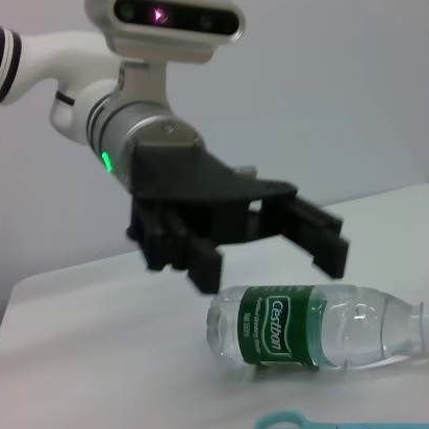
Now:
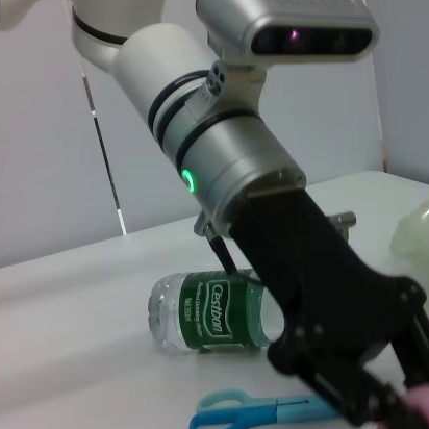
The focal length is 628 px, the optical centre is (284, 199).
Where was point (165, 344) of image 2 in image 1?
[222, 356]
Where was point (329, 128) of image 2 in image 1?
[391, 139]
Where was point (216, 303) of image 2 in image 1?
[275, 320]
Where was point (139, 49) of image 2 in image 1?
moved
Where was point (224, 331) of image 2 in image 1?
[283, 349]
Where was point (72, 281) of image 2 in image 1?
[131, 286]
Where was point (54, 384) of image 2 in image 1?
[112, 392]
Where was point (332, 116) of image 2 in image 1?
[395, 126]
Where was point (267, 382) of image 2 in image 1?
[326, 405]
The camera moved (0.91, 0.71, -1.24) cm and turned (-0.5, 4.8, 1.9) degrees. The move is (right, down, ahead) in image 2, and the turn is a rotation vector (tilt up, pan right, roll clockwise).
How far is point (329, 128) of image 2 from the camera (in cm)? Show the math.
Match in image 1: (391, 139)
Lens distortion: small
With the camera's turn undone = (391, 139) rotated by (0.5, -4.8, -1.9) degrees = (335, 132)
Shift in x = 335 - 329 = 6 px, too small to triangulate
Depth by eye ~ 94.0 cm
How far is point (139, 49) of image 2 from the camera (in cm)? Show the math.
Match in image 1: it moved, so can't triangulate
Depth by eye ~ 38.2 cm
